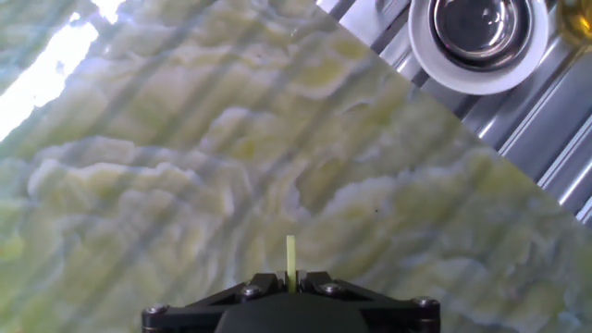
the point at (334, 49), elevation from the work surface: 0.0 centimeters
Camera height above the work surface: 29.8 centimeters
